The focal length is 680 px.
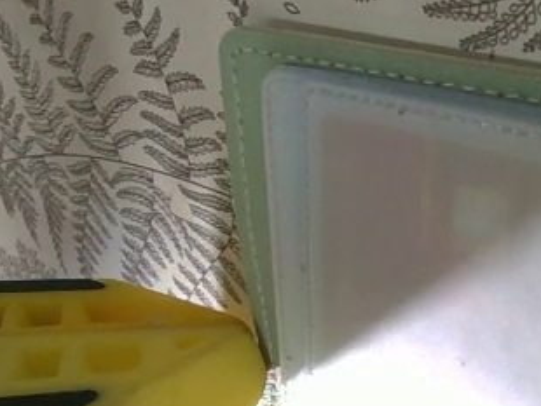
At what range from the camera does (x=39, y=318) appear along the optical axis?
0.14 m

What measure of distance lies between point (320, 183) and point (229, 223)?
36 mm

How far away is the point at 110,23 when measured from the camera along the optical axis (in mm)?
148

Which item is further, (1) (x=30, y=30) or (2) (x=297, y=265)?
(1) (x=30, y=30)

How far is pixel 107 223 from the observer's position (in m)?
0.18

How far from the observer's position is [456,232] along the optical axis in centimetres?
9.5

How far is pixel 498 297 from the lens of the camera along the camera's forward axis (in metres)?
0.09

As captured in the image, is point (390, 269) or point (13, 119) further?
point (13, 119)

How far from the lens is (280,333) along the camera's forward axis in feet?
0.44

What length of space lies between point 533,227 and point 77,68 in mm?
115

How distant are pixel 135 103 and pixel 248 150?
0.04 m

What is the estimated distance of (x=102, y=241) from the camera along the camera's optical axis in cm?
18.3

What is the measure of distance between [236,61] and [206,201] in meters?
0.03

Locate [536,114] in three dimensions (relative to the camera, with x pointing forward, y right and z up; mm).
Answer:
(83, 34, 11)

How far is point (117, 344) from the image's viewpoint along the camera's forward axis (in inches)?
5.14

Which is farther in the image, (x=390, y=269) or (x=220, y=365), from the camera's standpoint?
(x=220, y=365)

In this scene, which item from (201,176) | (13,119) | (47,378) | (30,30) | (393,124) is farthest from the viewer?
(13,119)

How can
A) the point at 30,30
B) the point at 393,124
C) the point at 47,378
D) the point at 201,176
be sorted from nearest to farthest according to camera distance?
the point at 393,124 → the point at 47,378 → the point at 201,176 → the point at 30,30

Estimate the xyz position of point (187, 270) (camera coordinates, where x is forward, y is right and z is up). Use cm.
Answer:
(16.0, -1.8, -1.6)

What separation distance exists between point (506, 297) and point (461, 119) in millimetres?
26

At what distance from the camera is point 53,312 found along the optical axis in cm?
14.4

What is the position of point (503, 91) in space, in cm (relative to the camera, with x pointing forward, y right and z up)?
(8.9, 3.1, 1.5)

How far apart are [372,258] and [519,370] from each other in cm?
2.8
